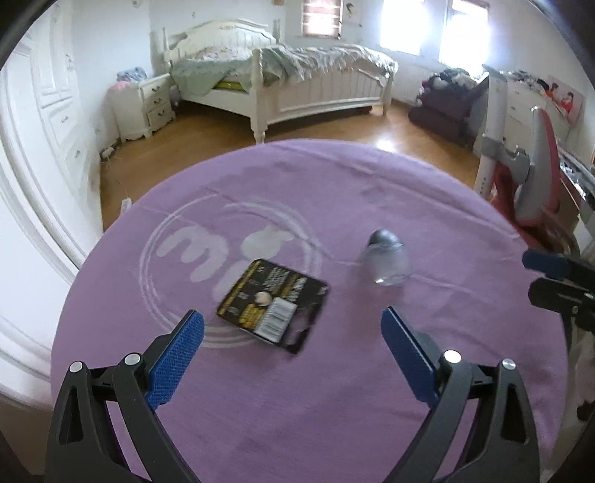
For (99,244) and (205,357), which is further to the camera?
(99,244)

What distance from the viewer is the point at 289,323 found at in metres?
0.148

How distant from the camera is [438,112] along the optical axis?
1.922 m

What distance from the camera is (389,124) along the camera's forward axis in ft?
6.786

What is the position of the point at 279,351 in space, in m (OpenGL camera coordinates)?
(-0.009, -0.067, -0.138)

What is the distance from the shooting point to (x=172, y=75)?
1.923m

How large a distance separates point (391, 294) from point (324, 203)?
0.113 metres

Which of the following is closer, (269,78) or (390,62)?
(269,78)

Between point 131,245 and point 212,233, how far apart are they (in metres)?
0.086

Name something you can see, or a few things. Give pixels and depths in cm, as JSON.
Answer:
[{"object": "black card packet", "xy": [273, 304], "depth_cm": 15.4}, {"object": "purple desk", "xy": [335, 409], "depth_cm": 11.4}]

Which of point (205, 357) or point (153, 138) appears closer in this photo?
point (205, 357)

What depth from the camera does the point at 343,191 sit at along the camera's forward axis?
24.5cm

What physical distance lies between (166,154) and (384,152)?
178.7 centimetres

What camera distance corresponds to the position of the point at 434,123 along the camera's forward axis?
2.025 meters

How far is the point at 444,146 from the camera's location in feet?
6.262

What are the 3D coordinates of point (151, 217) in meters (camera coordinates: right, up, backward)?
(-0.147, 0.032, -0.206)

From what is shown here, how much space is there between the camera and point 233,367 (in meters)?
0.129

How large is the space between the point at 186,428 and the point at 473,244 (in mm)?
315
